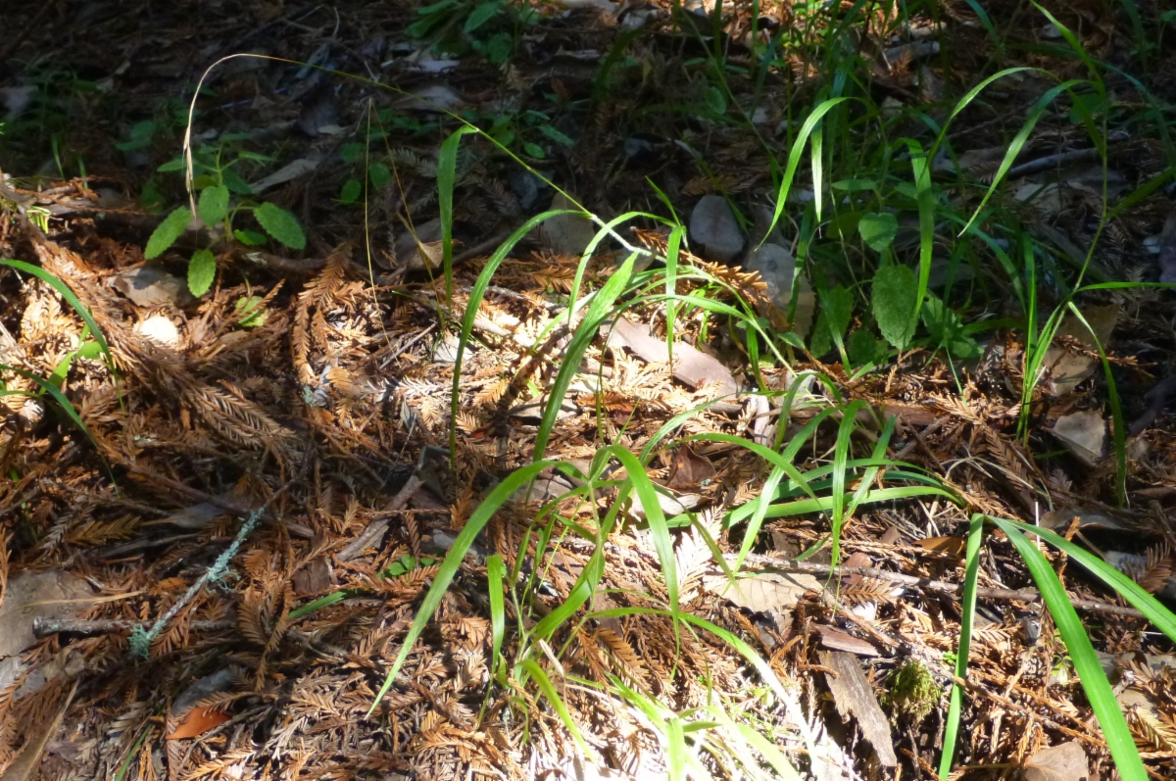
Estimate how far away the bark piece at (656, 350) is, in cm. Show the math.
Opposite edges: (604, 325), (736, 393)
True span ≈ 9.5 cm
Span in the image = √((736 − 604)² + (393 − 325)²) = 148 px
Focal length ≈ 1510 px
Distance = focal length × true span / span in the image = 1510 × 9.5 / 148 = 96.9 cm
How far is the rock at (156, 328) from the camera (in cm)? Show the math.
Opposite edges: (134, 324), (179, 339)
True span ≈ 3.0 cm
Span in the image = √((179 − 134)² + (339 − 324)²) = 47 px
Distance = focal length × true span / span in the image = 1510 × 3.0 / 47 = 96.4 cm
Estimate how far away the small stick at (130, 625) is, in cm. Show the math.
Opposite edges: (33, 627), (230, 627)
True span ≈ 10.9 cm
Span in the image = 230 − 33 = 197 px
Distance = focal length × true span / span in the image = 1510 × 10.9 / 197 = 83.5 cm
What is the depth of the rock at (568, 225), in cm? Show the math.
Opposite edges: (571, 199), (548, 245)
True span ≈ 3.5 cm
Span in the image = √((571 − 548)² + (245 − 199)²) = 51 px
Distance = focal length × true span / span in the image = 1510 × 3.5 / 51 = 103.6 cm
